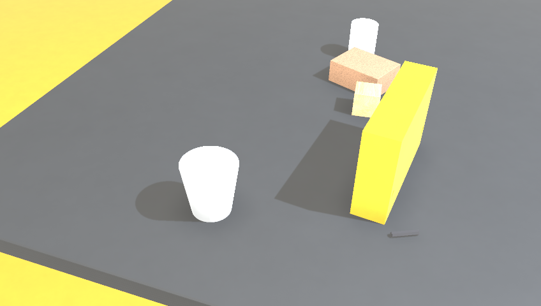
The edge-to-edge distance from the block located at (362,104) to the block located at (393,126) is 51 mm.
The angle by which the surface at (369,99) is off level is 90°.
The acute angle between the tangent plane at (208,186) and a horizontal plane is 83°.
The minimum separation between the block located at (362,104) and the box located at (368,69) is 17 mm.
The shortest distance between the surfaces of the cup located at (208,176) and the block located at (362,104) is 281 mm.
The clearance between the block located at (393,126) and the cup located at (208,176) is 146 mm.
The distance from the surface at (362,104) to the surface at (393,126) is 250 mm.
